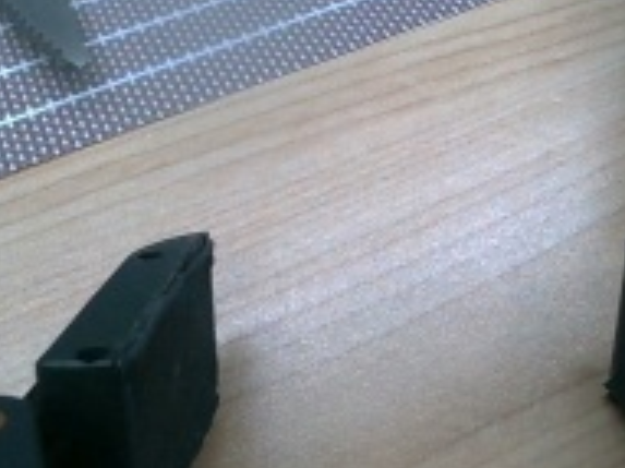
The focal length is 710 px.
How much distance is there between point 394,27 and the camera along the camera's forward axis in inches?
5.64

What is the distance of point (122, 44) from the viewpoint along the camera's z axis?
0.14 metres

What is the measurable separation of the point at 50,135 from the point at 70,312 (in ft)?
0.12

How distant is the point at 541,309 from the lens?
11.1cm

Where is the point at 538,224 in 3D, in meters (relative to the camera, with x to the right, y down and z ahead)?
(0.038, -0.002, 0.119)

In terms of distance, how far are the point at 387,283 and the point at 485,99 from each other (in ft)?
0.14

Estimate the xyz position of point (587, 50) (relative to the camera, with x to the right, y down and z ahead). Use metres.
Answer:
(0.055, -0.036, 0.139)

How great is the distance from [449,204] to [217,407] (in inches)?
2.02

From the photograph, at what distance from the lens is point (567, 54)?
0.14m

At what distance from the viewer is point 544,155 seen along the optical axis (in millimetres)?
126

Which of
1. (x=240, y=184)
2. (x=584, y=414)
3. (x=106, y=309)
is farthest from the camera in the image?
(x=240, y=184)

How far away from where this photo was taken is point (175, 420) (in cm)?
8.0

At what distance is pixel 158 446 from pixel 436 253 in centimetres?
5.8

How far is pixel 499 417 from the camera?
10.2 cm

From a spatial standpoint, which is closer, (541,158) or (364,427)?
(364,427)

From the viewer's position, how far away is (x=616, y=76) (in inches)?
5.32

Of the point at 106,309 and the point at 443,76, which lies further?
the point at 443,76

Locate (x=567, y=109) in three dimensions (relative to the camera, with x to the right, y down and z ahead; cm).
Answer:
(4.8, -2.3, 13.1)

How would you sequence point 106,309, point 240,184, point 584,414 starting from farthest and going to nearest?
point 240,184 > point 584,414 > point 106,309

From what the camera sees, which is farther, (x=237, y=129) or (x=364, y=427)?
(x=237, y=129)

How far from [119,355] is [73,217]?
0.06 m

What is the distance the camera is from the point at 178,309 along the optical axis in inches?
3.22

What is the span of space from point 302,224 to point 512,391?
0.04m
